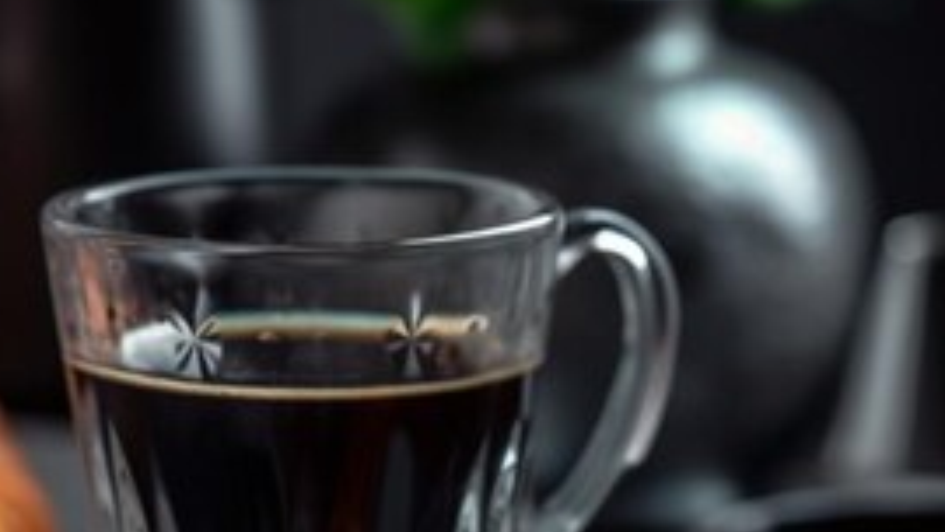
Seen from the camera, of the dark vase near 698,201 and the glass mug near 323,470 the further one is the dark vase.
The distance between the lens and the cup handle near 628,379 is 94.0 centimetres.
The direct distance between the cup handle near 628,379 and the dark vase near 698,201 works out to 23.7 centimetres.
